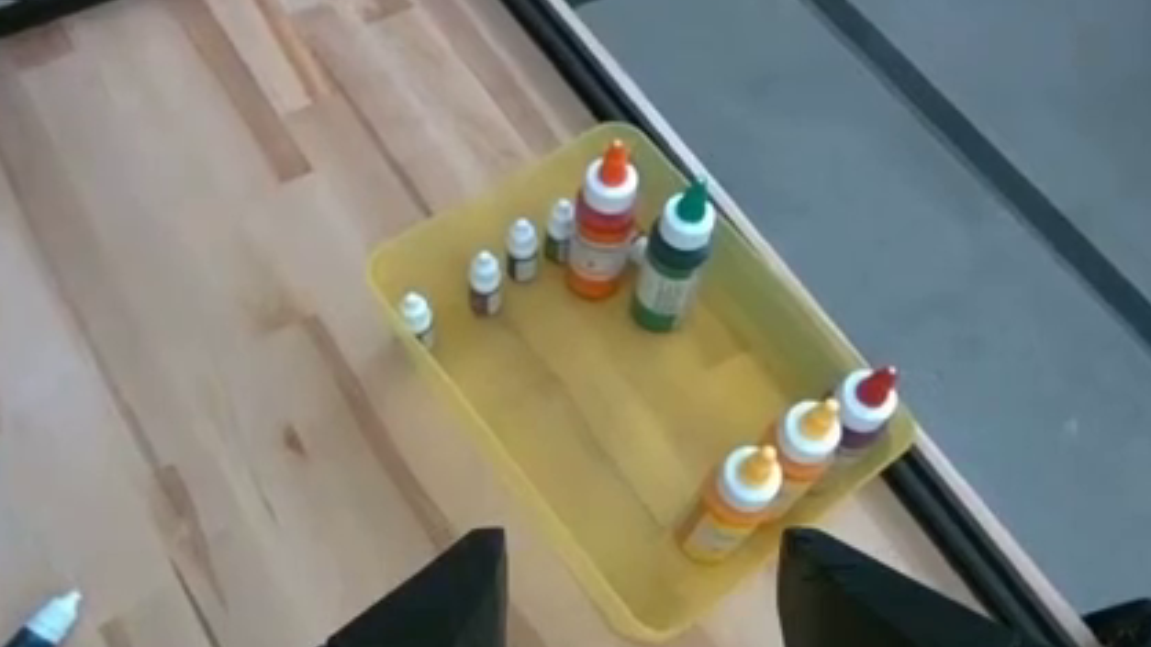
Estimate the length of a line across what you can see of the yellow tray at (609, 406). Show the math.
Real size ≈ 19.4 cm
Edges: (502, 464), (758, 255)
Size in pixels = sqrt((758 - 502)^2 + (464 - 255)^2) = 330 px
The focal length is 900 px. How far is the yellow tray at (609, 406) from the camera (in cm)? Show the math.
Distance = focal length * real size / size in pixels = 900 * 19.4 / 330 = 52.9 cm
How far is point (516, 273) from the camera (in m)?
0.54
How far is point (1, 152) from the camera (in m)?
0.56
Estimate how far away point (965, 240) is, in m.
1.70
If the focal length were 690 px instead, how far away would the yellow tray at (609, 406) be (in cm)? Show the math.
Distance = focal length * real size / size in pixels = 690 * 19.4 / 330 = 40.6 cm
